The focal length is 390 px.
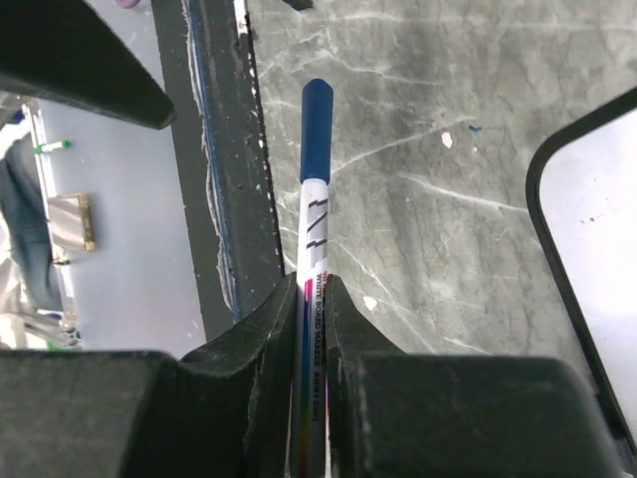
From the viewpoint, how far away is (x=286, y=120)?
269mm

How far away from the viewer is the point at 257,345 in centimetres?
8.5

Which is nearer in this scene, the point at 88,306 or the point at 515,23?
the point at 515,23

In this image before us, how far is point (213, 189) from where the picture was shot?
32.6 centimetres

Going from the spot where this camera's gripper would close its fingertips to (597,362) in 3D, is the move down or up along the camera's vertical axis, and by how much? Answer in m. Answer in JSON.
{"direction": "down", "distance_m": 0.029}

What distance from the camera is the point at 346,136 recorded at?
23.7 centimetres

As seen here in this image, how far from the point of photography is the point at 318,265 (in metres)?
0.128

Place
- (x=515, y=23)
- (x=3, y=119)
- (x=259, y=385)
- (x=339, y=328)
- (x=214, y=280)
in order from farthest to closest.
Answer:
(x=3, y=119) > (x=214, y=280) > (x=515, y=23) > (x=339, y=328) > (x=259, y=385)

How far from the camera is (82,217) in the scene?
0.507 meters

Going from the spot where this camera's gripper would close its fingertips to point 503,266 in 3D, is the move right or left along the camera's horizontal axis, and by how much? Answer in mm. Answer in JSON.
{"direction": "right", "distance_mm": 91}

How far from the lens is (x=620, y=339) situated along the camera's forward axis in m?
0.134

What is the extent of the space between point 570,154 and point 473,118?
64mm

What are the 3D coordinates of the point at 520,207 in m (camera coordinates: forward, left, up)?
(0.180, -0.090, 0.014)

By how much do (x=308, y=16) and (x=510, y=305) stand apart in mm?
207

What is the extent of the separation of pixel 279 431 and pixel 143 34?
0.397 m

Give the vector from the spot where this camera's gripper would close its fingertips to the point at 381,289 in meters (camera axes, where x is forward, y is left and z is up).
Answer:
(0.086, -0.039, -0.013)

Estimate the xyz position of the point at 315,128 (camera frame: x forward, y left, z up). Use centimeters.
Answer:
(14.5, 0.4, 4.0)

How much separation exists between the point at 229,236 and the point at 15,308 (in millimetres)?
857

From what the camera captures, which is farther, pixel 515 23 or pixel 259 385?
pixel 515 23

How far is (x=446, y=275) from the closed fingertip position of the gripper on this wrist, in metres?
0.091

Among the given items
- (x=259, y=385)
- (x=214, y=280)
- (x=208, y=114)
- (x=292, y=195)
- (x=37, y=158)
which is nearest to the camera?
(x=259, y=385)

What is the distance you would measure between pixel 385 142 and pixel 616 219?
0.405 feet

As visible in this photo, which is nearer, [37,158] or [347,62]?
[347,62]

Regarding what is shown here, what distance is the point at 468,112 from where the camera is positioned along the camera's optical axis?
18.9 cm

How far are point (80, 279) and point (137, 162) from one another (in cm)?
28.2

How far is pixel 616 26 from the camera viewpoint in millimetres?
149

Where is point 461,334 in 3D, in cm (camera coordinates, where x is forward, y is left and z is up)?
(20.7, -7.2, -5.1)
